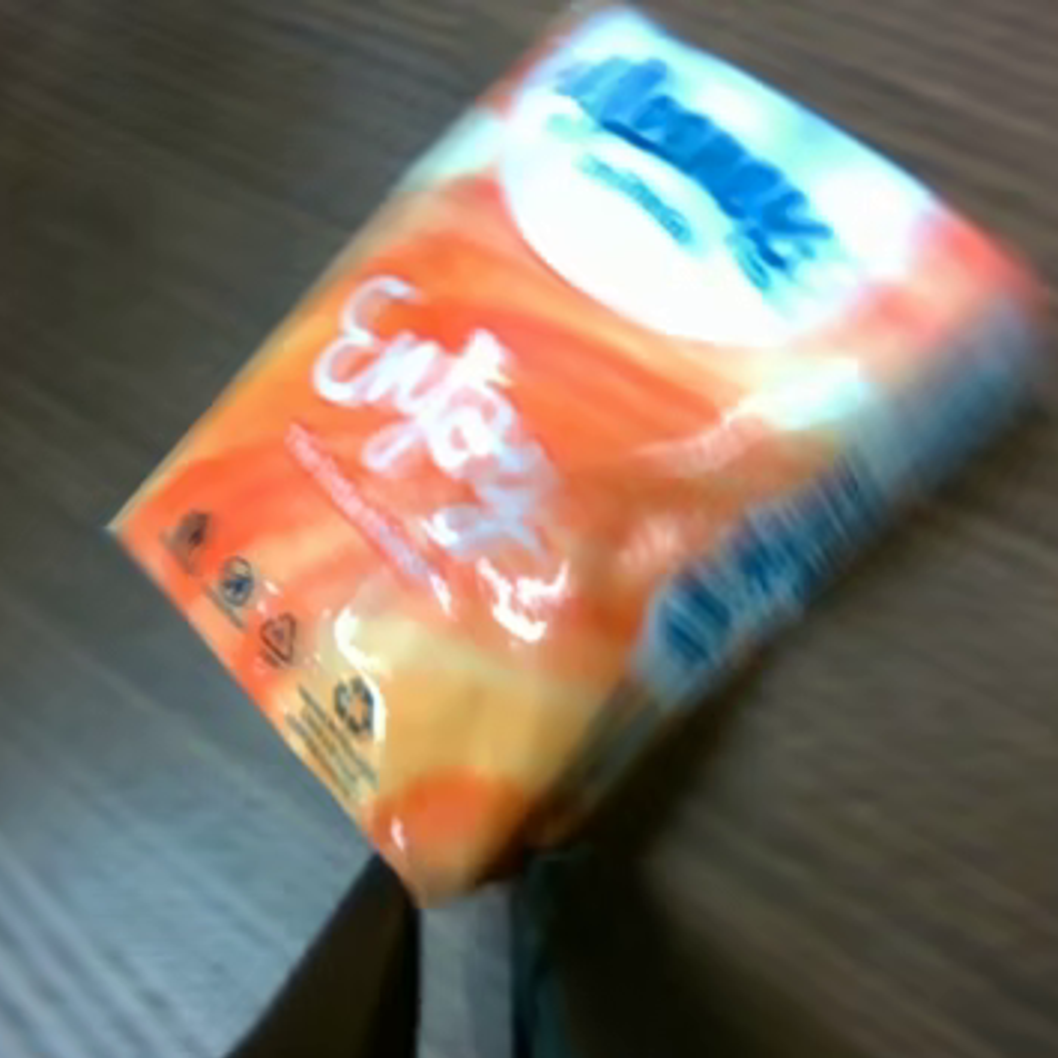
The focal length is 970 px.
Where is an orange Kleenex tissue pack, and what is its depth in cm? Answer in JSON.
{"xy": [659, 342], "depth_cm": 7.9}
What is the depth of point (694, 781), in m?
0.103
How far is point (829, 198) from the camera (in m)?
0.079
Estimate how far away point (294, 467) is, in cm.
8.6
